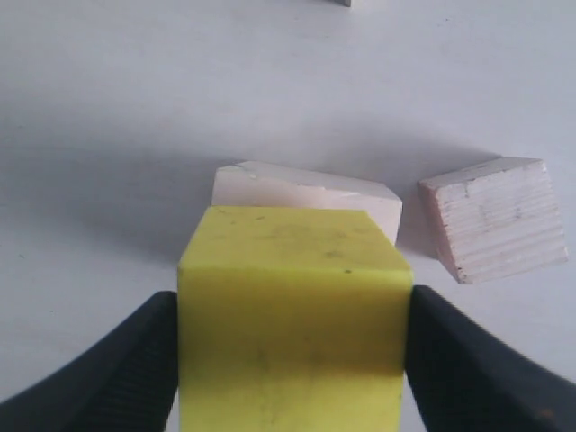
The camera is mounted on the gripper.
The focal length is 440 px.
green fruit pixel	no green fruit in view
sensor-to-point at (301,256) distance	112 mm
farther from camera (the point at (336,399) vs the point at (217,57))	the point at (217,57)
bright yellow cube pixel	(293,270)
